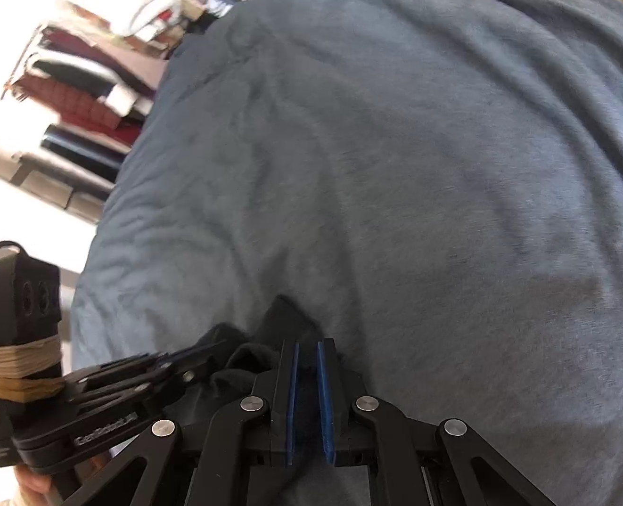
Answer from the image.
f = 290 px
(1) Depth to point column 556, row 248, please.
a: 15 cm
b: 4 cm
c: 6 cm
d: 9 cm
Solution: d
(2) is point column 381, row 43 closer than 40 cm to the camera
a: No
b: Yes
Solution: b
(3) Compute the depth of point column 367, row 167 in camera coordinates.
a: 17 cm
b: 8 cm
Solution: a
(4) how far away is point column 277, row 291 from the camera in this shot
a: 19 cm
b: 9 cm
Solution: a
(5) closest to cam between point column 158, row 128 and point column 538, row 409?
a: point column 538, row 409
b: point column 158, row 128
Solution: a
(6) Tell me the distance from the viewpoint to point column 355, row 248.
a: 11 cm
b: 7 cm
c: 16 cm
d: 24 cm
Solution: c
